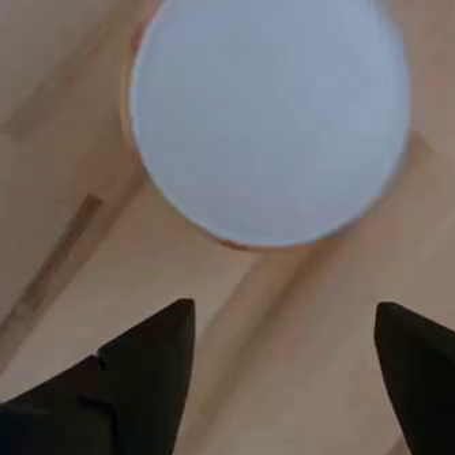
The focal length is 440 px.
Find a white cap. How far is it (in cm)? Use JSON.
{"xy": [270, 109], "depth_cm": 6.4}
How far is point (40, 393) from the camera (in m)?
0.06
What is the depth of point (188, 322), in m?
0.10
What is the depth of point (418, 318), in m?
0.10
